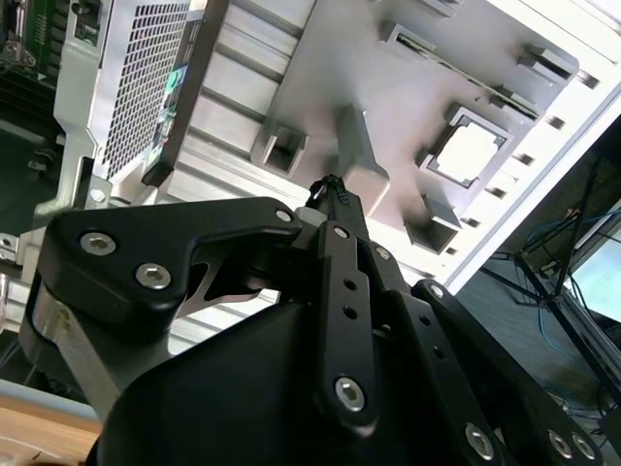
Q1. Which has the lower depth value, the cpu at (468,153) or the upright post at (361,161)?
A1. The upright post

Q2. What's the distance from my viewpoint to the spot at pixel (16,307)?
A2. 47.4 cm

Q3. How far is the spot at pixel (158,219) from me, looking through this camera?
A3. 9.1 cm

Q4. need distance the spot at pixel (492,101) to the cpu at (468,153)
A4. 4.8 cm

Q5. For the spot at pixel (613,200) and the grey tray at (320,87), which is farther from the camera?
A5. The spot at pixel (613,200)

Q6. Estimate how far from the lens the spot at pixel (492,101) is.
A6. 32.9 cm

